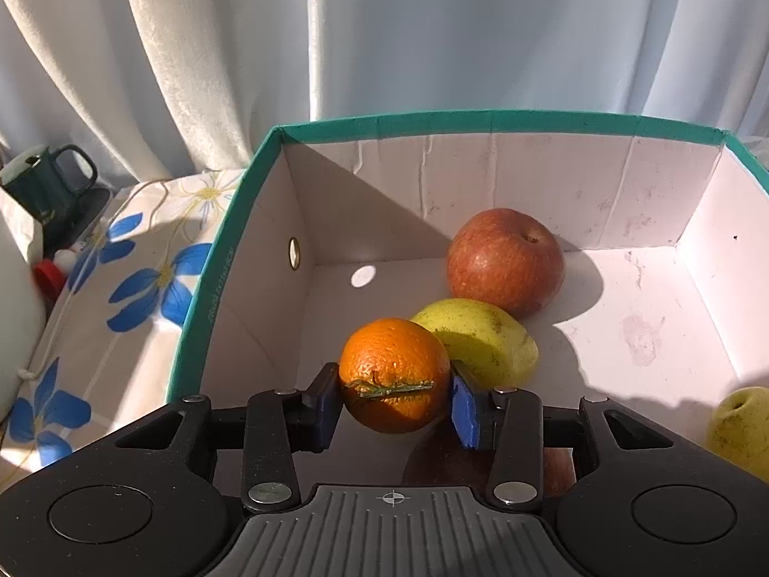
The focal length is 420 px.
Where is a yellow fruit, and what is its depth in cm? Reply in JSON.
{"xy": [497, 350], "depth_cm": 16.9}
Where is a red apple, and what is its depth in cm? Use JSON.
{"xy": [503, 259], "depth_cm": 20.5}
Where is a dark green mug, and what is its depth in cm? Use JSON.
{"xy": [52, 204], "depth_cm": 31.9}
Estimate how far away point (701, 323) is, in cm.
22.4
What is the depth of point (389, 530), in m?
0.053
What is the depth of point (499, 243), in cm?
20.7
